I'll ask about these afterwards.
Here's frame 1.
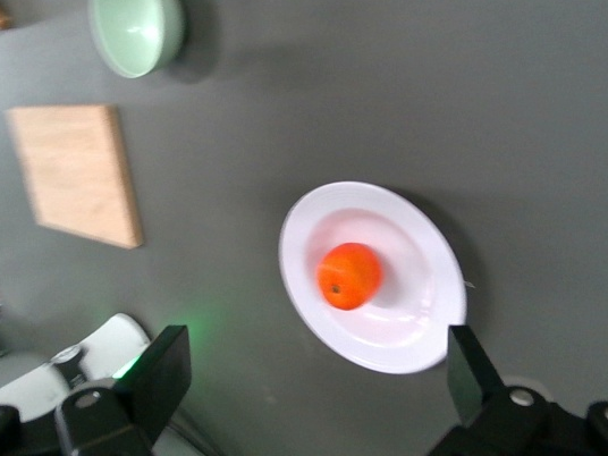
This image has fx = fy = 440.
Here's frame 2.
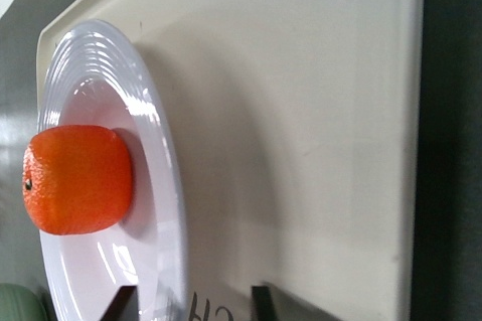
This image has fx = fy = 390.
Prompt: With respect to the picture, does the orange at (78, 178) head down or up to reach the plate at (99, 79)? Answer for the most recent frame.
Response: Up.

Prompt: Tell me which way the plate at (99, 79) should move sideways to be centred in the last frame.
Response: Right.

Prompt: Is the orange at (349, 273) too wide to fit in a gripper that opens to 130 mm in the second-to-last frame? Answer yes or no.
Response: No.

